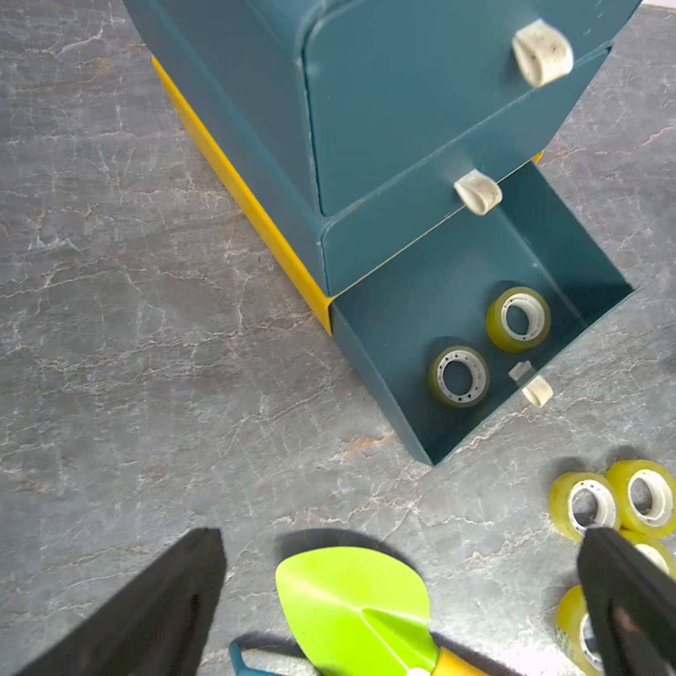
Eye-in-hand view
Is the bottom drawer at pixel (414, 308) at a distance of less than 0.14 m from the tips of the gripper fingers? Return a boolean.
False
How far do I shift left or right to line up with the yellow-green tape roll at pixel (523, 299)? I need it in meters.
For the yellow-green tape roll at pixel (523, 299): 0.102 m to the right.
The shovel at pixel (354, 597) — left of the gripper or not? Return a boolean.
True
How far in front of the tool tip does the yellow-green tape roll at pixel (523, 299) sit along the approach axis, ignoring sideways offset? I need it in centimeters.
Around 21.7 cm to go.
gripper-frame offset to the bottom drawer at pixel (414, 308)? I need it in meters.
The TCP reaches the bottom drawer at pixel (414, 308) after a tool-frame translation of 0.016 m to the right, 0.032 m down and 0.215 m forward.
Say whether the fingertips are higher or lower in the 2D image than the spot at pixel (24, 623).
In the 2D image, the fingertips appear higher than the spot at pixel (24, 623).
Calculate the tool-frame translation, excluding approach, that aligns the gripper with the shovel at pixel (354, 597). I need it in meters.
In the gripper frame, pointing the fingers straight at the shovel at pixel (354, 597) calls for a shift of 0.026 m to the left and 0.161 m down.
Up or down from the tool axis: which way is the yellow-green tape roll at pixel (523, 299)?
To aim directly at the yellow-green tape roll at pixel (523, 299), the end effector must shift, in its own frame, down.
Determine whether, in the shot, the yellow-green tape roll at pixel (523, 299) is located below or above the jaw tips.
The yellow-green tape roll at pixel (523, 299) appears above the jaw tips in the shot.
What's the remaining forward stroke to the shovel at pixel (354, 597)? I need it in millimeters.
81 mm ahead.
